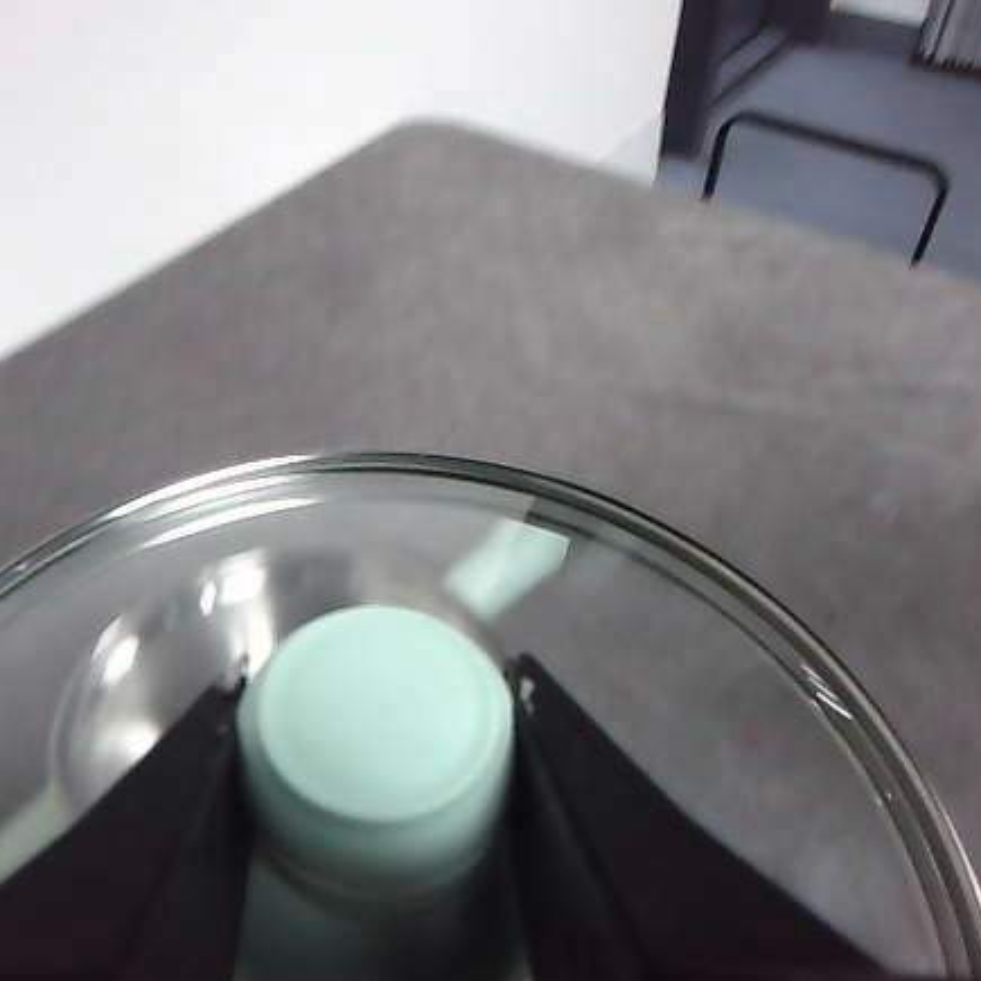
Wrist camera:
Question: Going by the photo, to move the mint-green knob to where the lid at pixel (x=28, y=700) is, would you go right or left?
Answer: Left

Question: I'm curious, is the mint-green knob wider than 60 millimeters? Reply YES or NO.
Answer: NO

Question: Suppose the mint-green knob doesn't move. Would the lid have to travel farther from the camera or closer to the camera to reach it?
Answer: Closer

